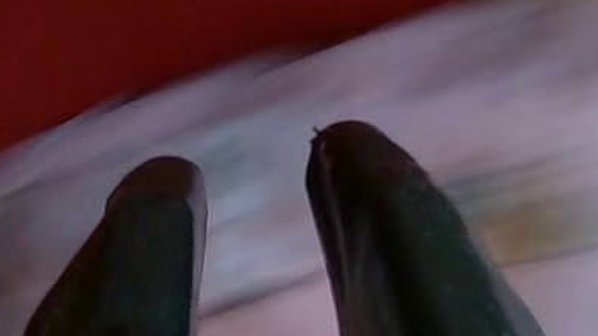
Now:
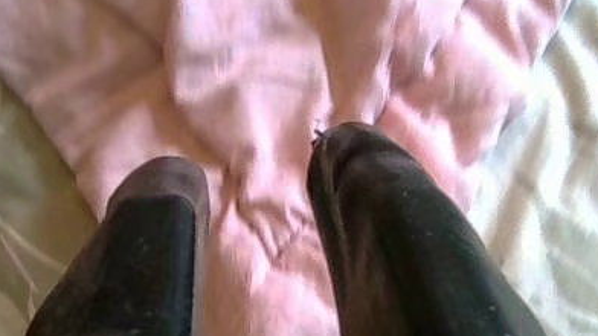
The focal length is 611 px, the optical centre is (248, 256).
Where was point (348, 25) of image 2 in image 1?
out of view
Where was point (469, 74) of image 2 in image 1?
out of view
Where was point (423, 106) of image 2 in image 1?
out of view
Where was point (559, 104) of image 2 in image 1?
out of view
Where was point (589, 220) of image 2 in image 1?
out of view
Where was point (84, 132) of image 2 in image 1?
out of view
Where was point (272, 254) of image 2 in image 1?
out of view
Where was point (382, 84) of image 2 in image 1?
out of view
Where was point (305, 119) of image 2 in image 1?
out of view
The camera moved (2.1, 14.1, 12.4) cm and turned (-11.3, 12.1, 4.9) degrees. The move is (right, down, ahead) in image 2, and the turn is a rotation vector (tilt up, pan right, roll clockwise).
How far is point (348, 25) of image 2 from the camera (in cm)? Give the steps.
Same point in image 1: out of view, so can't triangulate
Depth ~ 22.3 cm
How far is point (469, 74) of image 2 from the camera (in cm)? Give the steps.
Same point in image 1: out of view, so can't triangulate
Depth ~ 23.1 cm
